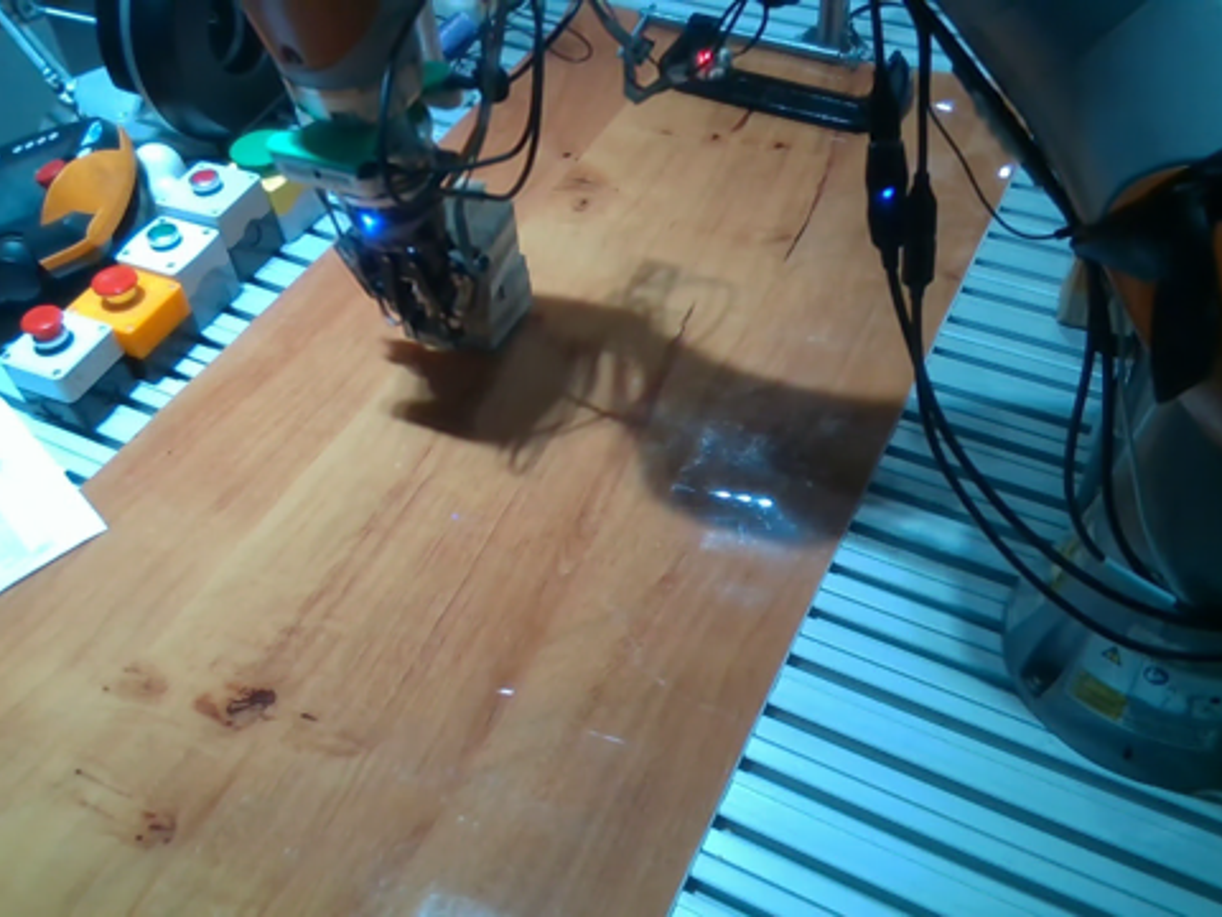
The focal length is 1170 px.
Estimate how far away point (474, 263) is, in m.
0.962
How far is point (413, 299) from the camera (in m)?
1.039
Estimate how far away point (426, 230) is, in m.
0.934
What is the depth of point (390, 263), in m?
0.975
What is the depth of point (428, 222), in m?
0.931
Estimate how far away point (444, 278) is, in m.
0.999
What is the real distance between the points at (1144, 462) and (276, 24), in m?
0.612
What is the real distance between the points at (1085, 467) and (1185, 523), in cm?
8.1
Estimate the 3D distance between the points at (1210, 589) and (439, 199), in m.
0.625
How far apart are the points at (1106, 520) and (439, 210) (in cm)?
55.5
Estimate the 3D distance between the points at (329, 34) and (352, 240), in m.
0.251
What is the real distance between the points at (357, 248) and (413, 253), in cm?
6.6
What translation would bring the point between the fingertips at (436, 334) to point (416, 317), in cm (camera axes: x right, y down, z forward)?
-1.7, -1.5, -0.6
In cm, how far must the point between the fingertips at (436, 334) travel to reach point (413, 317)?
2.6
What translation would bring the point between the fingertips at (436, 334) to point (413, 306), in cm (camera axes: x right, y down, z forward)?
-1.8, -2.3, -1.5
